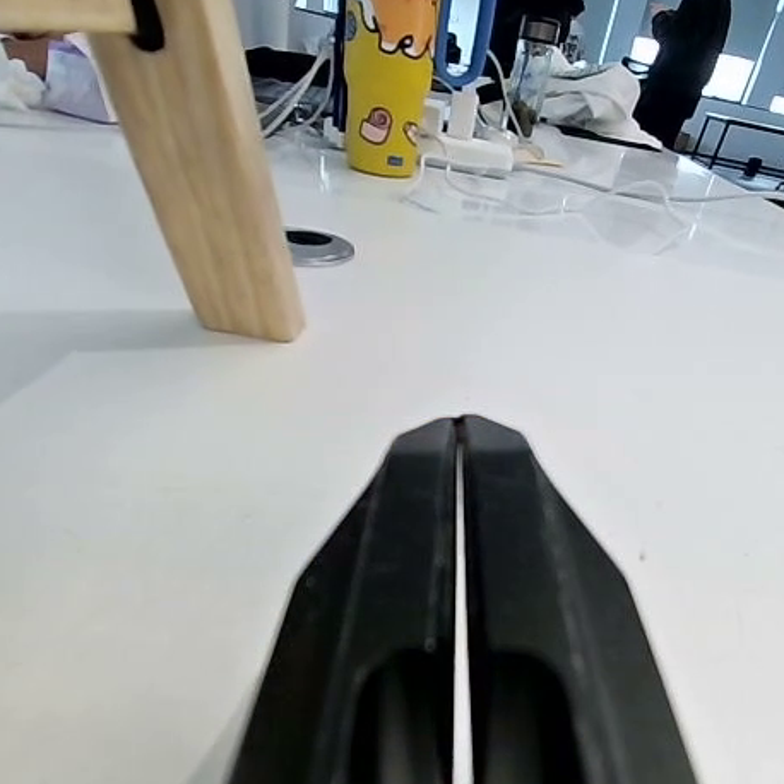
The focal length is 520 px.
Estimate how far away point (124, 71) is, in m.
0.136
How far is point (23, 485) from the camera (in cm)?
12.4
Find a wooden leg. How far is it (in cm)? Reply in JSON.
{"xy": [184, 101], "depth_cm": 14.1}
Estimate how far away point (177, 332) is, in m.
0.195
